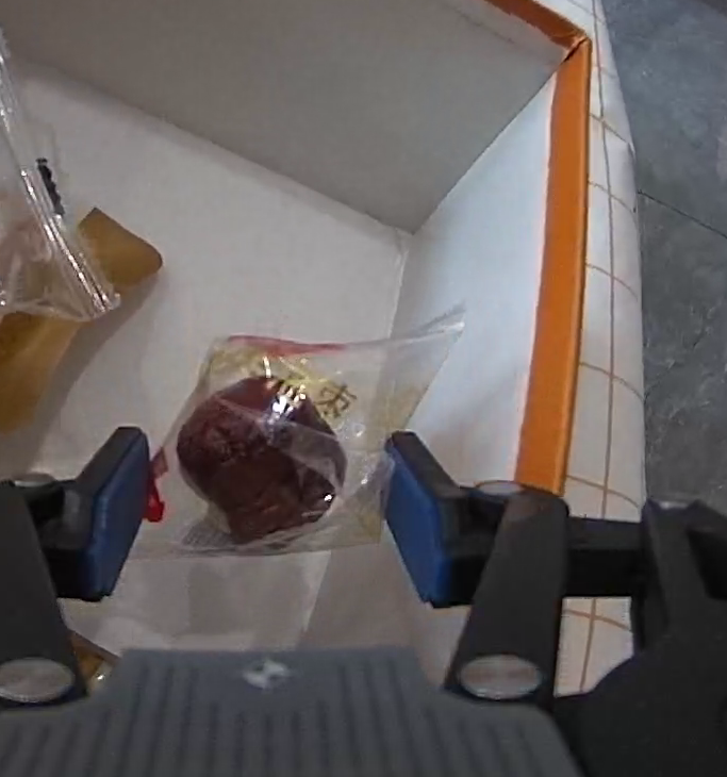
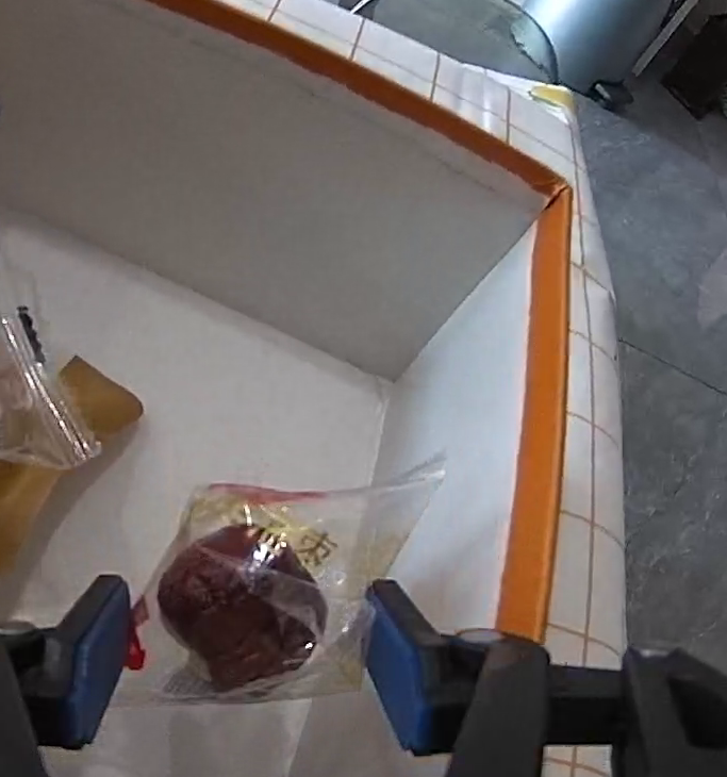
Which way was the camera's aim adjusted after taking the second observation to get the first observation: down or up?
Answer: down
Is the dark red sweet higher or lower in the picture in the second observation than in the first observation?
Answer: lower
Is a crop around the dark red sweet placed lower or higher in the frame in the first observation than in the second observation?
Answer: higher
